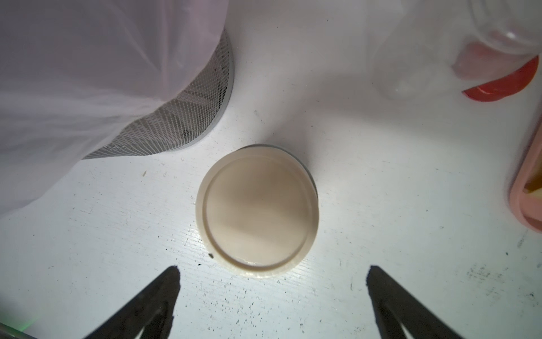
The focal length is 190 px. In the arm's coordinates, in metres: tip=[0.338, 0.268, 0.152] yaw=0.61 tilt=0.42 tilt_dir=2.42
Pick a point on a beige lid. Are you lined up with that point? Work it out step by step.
Beige lid: pixel (257, 210)
Where the gripper would land: (277, 248)
Gap right in the picture ≈ -0.014 m
Gap up in the picture ≈ 0.024 m
Picture right, in the arm's axes = (cos(yaw), sin(yaw)) = (cos(0.61), sin(0.61)) = (0.820, 0.573)
Picture up, in the arm's axes = (-sin(yaw), cos(yaw)) = (-0.573, 0.820)
Move = gap right · picture right + gap up · picture up = -0.014 · (0.820, 0.573) + 0.024 · (-0.573, 0.820) = (-0.025, 0.012) m
New position = tip + move = (0.338, 0.268) + (-0.025, 0.012) = (0.313, 0.280) m
Distance to move = √((-0.025)² + 0.012²) = 0.028 m
Lined up (within 0.02 m)? 0.028 ≥ 0.02, so no
